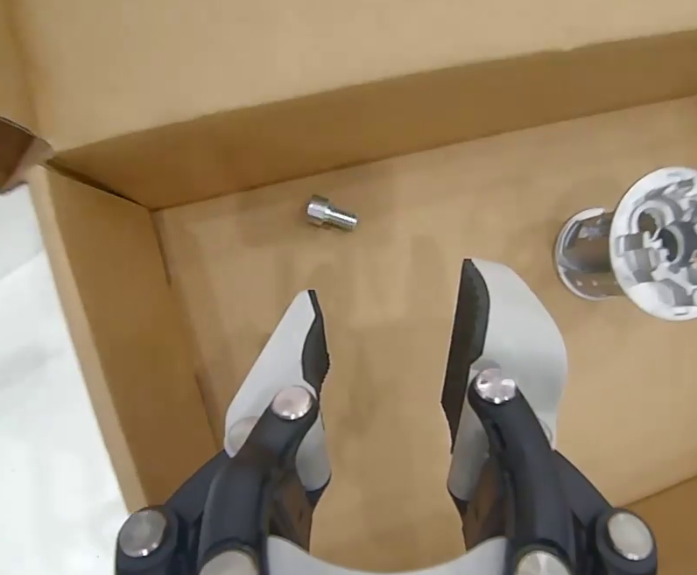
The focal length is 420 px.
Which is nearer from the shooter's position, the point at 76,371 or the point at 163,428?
the point at 163,428

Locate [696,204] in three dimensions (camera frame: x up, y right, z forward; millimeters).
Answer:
(29, 123, 132)

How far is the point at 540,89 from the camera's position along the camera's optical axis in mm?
148

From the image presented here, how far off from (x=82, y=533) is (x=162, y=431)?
9.0 centimetres

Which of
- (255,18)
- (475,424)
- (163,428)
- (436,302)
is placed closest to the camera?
(475,424)

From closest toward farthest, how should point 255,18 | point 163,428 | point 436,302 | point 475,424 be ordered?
point 475,424 < point 255,18 < point 163,428 < point 436,302

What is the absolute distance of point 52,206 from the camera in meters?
0.124

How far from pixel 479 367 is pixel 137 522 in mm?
68

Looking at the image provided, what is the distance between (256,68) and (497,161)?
0.381 ft

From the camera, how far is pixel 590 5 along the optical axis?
120 millimetres

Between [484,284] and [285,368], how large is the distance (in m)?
0.052

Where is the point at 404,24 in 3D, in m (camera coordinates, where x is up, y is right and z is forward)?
(0.079, 0.016, 0.121)

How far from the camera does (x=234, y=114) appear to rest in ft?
0.416

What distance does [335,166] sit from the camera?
0.603 feet

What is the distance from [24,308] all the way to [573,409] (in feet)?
0.818

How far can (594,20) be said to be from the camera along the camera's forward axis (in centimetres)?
12.1

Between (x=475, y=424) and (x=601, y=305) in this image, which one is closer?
(x=475, y=424)

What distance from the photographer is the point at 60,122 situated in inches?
4.90

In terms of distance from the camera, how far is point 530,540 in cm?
5.9

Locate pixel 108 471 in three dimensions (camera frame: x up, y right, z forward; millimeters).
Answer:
(-79, -103, 194)

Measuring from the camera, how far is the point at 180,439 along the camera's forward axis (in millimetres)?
161

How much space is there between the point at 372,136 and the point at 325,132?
0.069 ft
